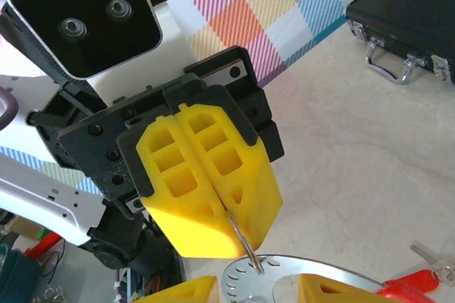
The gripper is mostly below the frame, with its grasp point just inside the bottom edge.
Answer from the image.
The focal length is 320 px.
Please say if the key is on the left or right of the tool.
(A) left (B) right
B

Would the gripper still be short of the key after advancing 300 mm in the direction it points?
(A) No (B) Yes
A

